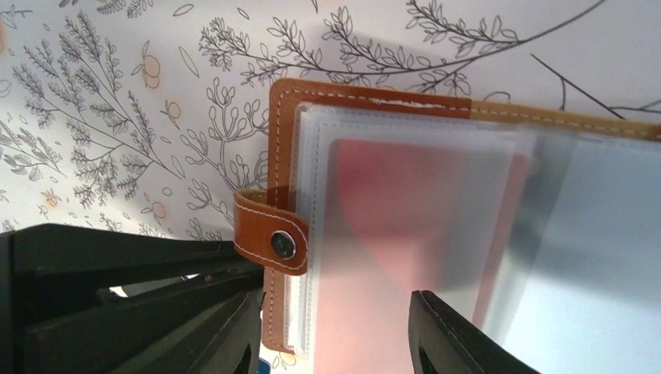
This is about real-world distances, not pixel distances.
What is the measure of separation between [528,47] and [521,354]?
9.3cm

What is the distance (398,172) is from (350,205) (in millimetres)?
17

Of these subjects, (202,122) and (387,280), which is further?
(202,122)

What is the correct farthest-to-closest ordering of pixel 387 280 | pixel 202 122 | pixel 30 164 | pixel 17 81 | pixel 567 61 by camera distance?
pixel 30 164
pixel 17 81
pixel 202 122
pixel 387 280
pixel 567 61

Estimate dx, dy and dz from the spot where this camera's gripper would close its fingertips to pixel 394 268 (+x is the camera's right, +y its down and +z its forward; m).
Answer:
(0.018, -0.009, 0.010)

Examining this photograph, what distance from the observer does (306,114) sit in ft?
0.314

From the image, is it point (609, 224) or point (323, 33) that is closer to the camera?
point (609, 224)

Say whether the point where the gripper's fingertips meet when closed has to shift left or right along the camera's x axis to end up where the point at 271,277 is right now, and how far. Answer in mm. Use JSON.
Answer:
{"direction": "left", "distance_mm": 24}

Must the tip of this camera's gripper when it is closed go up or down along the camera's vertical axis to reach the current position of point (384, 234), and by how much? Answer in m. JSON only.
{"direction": "up", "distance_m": 0.021}

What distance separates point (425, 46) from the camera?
0.099 m

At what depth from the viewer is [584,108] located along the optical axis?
8.9cm

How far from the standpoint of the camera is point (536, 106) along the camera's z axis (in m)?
0.093

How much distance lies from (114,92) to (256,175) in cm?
8.4

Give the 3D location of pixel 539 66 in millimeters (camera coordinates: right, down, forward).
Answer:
(56, -33, 90)

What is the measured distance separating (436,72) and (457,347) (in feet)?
0.248

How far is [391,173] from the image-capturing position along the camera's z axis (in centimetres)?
9.5

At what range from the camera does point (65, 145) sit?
0.185m

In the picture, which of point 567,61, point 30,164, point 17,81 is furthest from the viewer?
point 30,164

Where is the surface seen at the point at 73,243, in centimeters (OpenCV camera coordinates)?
(-8.2, 1.7, 10.5)

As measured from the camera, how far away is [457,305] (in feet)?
0.346

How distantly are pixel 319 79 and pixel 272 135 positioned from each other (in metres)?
0.028

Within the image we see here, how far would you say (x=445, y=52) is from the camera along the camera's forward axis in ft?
0.320

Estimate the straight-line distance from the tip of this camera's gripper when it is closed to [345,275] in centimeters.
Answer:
1.5

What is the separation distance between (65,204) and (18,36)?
9.4 cm

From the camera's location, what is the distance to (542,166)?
90 mm

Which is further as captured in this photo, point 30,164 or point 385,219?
point 30,164

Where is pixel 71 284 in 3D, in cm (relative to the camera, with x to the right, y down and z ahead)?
(-8.1, 2.9, 10.2)
